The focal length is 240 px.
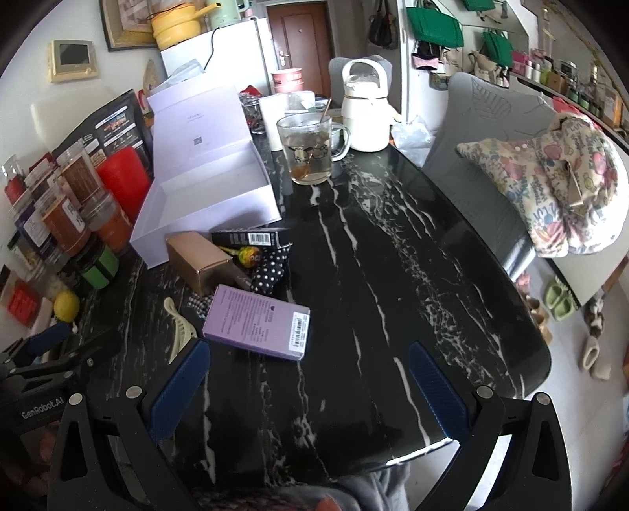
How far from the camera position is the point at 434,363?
8.4cm

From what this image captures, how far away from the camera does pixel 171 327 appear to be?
0.803ft

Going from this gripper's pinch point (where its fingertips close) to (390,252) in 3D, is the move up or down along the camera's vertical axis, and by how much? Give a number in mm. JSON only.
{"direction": "up", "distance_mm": 55}

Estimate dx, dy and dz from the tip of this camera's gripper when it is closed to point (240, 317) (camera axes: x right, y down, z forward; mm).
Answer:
(-61, 7, 74)

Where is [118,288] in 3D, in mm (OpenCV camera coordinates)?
(-306, 33, 300)

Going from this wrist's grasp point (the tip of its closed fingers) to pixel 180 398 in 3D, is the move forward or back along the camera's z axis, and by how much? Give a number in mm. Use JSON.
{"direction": "back", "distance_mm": 55}

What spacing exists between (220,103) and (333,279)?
1.629ft

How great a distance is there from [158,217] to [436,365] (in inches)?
18.58

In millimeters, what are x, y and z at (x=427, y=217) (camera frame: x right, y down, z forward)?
(166, -72, 308)

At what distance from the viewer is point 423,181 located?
367mm

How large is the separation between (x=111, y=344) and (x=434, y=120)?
8.355ft

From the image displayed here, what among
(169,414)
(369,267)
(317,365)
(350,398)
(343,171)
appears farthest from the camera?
(343,171)

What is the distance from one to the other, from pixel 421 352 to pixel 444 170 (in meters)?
0.569

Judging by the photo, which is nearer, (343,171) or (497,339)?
(497,339)

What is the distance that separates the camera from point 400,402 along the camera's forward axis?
17.2 centimetres

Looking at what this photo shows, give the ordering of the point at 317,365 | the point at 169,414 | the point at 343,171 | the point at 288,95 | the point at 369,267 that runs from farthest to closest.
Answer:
1. the point at 288,95
2. the point at 343,171
3. the point at 369,267
4. the point at 317,365
5. the point at 169,414

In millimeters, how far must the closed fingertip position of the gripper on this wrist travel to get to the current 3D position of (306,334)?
86

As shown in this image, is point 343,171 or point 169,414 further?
point 343,171

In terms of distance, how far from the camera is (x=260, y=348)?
194mm

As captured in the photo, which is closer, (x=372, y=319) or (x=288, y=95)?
(x=372, y=319)

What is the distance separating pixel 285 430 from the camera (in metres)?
0.170

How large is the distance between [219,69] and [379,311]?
2.051ft

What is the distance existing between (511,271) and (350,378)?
383 millimetres

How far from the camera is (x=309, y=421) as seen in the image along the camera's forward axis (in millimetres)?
173

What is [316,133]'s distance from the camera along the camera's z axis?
1.018 ft

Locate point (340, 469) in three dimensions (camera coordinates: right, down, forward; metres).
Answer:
(0.025, 0.161, 0.143)

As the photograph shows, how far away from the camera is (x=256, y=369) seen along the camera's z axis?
208 mm
